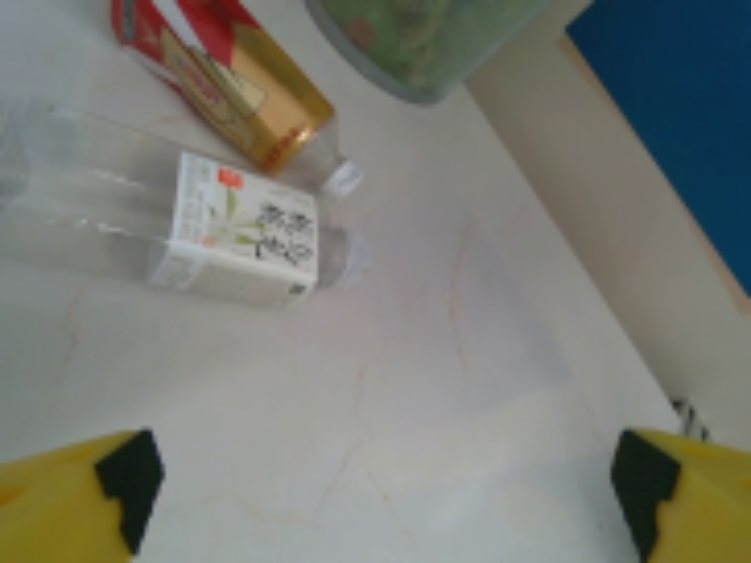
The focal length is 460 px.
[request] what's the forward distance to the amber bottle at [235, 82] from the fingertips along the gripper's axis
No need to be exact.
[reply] Approx. 23 cm.
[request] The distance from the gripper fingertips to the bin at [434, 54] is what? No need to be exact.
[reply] Approx. 45 cm.
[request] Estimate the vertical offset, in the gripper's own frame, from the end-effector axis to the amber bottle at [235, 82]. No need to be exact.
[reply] Up 6 cm.
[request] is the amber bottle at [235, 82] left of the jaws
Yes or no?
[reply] Yes.
